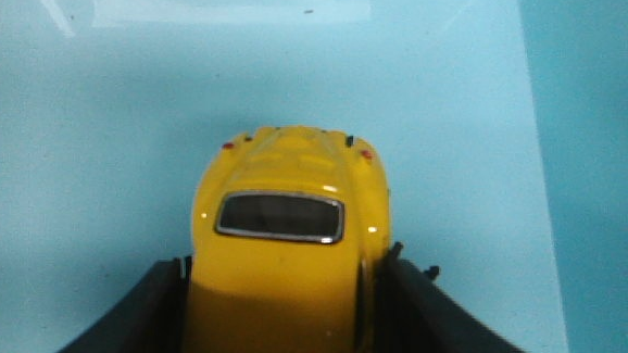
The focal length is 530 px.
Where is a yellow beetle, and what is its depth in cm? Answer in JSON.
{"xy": [291, 206], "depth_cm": 11.1}
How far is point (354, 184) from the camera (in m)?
0.12
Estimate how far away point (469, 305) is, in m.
0.21
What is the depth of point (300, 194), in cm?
11.1
